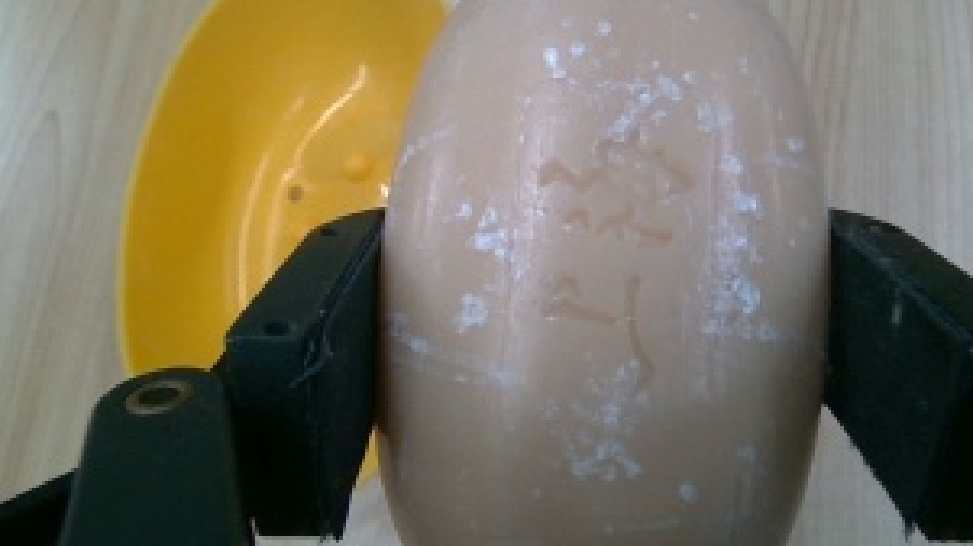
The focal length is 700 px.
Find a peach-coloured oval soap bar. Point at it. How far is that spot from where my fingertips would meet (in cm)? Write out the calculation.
Where the fingertips would meet: at (589, 261), depth ≈ 11.2 cm
Peach-coloured oval soap bar: at (606, 302), depth ≈ 7.4 cm
Ahead = object depth - fingertip depth = 7.4 - 11.2 = -3.8 cm
Right of the fingertips ≈ -0.2 cm
Down from the fingertips ≈ 0.4 cm
Distance = √(ahead² + right² + down²) = √((-3.8)² + (-0.2)² + 0.4²) = 3.8 cm
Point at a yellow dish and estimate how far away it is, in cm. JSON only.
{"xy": [266, 150], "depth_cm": 17.5}
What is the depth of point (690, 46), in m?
0.08
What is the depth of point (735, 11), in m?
0.09
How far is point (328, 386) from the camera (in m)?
0.07
